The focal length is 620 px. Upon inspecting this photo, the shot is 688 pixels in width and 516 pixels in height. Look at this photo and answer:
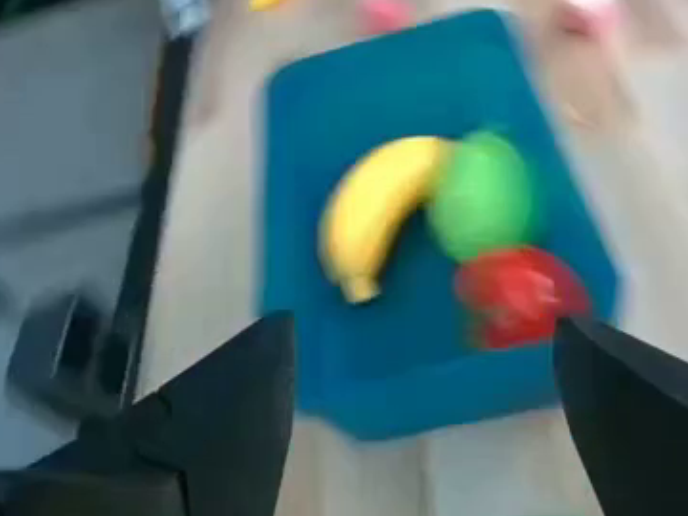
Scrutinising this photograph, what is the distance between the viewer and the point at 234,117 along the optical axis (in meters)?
0.423

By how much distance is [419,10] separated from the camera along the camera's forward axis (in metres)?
0.430

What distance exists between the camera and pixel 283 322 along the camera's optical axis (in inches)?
4.01

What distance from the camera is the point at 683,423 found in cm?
6.9

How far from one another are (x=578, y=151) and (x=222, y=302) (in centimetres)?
20.0

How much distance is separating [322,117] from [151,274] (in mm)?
131

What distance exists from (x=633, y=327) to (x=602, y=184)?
0.079 m

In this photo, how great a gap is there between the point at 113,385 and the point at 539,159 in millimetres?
218

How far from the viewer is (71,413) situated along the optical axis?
0.278 meters

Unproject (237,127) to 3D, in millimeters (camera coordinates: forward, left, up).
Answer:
(415, 70, 87)

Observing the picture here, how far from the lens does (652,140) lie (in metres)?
0.302

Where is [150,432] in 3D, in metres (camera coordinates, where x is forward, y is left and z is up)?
(0.067, 0.020, -0.018)

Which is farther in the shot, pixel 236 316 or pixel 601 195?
pixel 236 316

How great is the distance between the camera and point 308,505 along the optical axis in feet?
0.845

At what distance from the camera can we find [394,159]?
0.295m

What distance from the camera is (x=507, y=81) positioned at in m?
0.300

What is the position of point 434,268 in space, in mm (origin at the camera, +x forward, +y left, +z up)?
(298, -44, -5)

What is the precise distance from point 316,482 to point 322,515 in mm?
13

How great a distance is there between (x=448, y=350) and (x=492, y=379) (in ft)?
0.196

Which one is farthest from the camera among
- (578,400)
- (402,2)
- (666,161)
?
(402,2)

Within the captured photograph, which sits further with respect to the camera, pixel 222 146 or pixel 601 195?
pixel 222 146

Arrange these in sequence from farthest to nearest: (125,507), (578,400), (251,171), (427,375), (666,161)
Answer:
(251,171) > (666,161) > (427,375) > (578,400) > (125,507)

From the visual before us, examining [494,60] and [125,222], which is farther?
[125,222]
